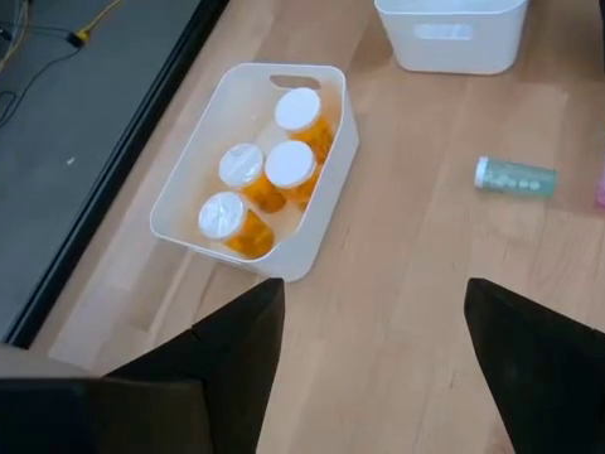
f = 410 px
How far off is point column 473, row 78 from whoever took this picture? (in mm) 415
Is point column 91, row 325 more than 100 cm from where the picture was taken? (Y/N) N.
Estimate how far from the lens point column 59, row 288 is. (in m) 0.504
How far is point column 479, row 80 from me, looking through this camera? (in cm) 41.1
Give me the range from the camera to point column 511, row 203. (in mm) 348
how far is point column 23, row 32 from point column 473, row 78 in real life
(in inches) 133.3
